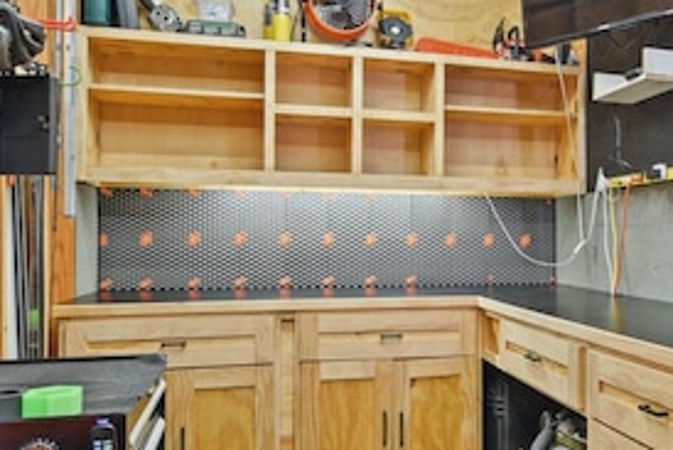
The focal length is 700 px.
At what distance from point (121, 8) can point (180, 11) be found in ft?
1.25

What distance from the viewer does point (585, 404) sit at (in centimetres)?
200

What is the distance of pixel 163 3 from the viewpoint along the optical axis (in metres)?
3.56

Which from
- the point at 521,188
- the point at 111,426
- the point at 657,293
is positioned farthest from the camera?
the point at 521,188

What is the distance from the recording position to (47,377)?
5.76 ft

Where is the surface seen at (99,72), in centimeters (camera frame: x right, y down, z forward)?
(-106, -70, 354)

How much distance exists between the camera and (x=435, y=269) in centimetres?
373

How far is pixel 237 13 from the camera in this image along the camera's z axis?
3742 mm

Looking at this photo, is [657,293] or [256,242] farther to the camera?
[256,242]

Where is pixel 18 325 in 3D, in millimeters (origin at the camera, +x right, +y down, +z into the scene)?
(-974, 322, 2424)

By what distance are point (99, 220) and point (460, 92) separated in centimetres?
190

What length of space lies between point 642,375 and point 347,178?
189 cm

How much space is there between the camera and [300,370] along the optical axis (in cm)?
301

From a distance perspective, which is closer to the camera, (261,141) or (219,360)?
(219,360)

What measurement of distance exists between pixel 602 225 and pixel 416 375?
117 centimetres

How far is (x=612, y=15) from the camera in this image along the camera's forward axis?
2747 millimetres

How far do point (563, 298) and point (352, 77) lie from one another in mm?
1448

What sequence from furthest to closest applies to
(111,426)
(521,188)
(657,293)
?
1. (521,188)
2. (657,293)
3. (111,426)

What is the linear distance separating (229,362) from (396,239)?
3.76ft

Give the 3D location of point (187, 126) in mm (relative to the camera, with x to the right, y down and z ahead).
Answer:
(-685, -472, 3605)

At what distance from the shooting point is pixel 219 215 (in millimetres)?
3613

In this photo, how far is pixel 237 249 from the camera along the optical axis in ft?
11.9
